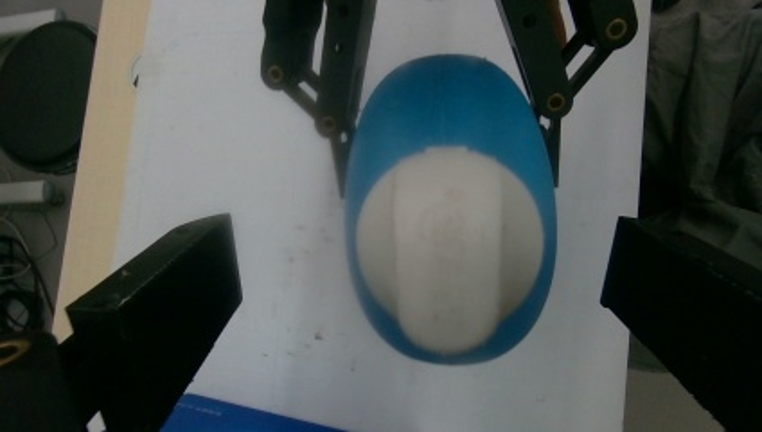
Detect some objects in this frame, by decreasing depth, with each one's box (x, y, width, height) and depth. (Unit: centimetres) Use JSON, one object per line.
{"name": "black round object", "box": [0, 22, 95, 151], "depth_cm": 116.3}
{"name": "dark grey fabric", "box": [642, 0, 120, 268], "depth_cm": 40.4}

